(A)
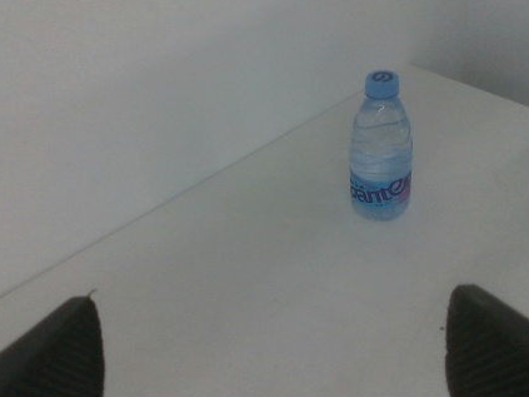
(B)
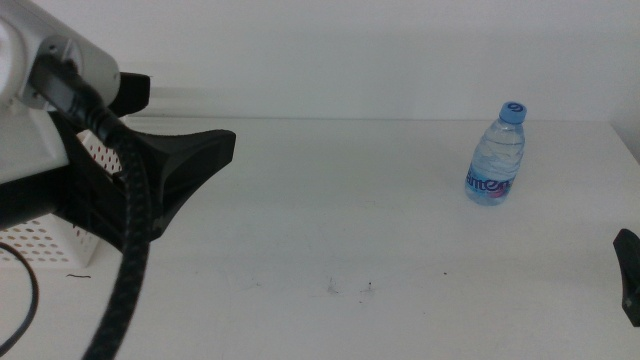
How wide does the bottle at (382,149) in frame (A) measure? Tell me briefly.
Maybe 60 millimeters.
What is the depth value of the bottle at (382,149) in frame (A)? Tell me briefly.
Looks like 552 millimeters.
